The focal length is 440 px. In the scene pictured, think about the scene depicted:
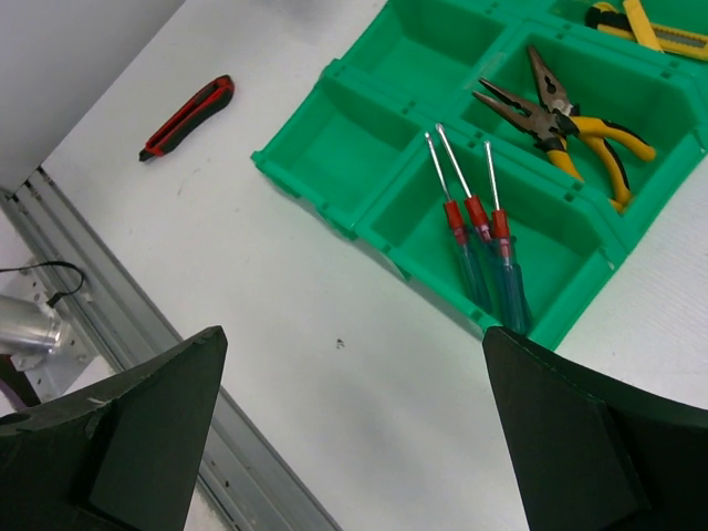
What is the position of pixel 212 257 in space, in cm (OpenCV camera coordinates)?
(-16.8, -1.3, 49.7)

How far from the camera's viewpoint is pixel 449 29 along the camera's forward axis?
1.426 feet

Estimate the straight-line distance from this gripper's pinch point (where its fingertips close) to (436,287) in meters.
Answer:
0.188

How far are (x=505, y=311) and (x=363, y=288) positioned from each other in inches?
5.56

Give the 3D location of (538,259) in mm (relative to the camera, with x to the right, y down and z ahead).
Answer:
(158, -8, 384)

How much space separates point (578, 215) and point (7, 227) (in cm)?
72.5

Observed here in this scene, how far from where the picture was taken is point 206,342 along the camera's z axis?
131mm

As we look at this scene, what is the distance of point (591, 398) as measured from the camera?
0.270ft

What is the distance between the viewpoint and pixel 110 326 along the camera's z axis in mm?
515

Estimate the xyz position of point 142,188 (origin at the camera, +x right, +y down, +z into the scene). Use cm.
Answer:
(-28.5, -10.5, 56.8)

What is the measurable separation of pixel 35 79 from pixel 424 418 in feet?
2.268

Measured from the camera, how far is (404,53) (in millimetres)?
498

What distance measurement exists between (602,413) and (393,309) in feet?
1.100

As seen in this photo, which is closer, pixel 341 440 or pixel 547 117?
pixel 547 117

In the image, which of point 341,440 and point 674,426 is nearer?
point 674,426

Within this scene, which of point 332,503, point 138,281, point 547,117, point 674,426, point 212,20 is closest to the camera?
point 674,426

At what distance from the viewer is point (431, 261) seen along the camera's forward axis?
412 millimetres

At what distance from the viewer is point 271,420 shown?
0.417m

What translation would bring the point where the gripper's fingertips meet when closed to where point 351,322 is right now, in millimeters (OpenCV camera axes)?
(-6, 29, 273)

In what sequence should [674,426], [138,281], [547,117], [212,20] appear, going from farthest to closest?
[212,20] > [138,281] > [547,117] > [674,426]

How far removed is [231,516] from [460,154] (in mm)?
386

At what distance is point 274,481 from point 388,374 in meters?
0.145

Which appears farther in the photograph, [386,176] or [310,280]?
[310,280]

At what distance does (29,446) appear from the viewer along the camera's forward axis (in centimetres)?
6.1

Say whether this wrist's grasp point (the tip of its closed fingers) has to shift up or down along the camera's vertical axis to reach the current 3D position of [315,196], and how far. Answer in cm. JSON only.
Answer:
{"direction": "up", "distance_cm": 8.7}

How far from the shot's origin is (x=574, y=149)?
0.403m

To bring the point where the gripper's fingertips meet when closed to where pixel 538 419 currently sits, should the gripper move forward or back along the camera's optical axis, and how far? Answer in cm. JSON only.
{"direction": "back", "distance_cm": 4.3}
